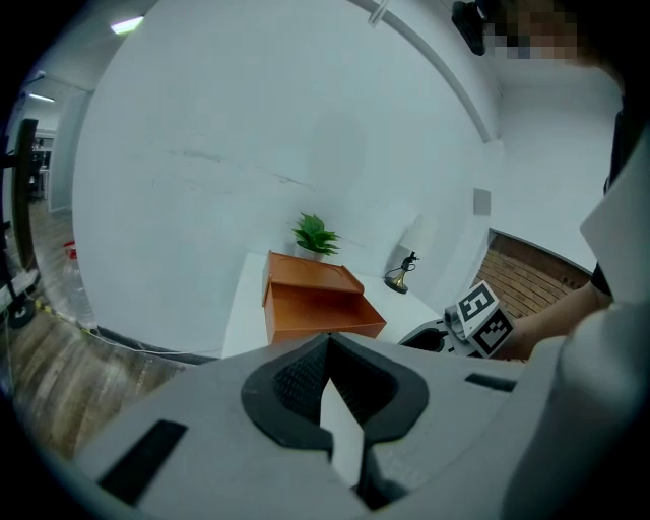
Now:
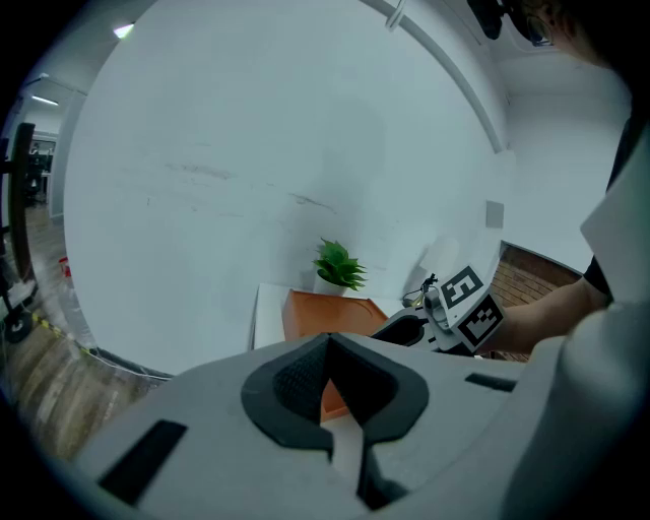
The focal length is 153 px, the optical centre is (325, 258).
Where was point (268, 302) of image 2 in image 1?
[252, 266]
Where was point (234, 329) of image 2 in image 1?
[224, 298]
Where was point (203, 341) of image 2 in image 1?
[196, 311]
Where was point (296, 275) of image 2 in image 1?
[278, 246]
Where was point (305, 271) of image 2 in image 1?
[288, 243]
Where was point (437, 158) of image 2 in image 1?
[416, 144]
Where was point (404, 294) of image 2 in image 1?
[386, 272]
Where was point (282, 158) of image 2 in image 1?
[267, 144]
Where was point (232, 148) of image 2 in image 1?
[224, 137]
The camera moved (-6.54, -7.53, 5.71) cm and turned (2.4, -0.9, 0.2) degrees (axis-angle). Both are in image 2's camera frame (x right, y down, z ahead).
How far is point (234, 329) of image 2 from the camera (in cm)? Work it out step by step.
Same point in image 1: (224, 298)
Lens distortion: too large to triangulate
Depth by eye ≈ 49.1 cm
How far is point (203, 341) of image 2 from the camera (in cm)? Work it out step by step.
Same point in image 1: (196, 311)
Lens distortion: too large to triangulate
Depth by eye ≈ 46.8 cm
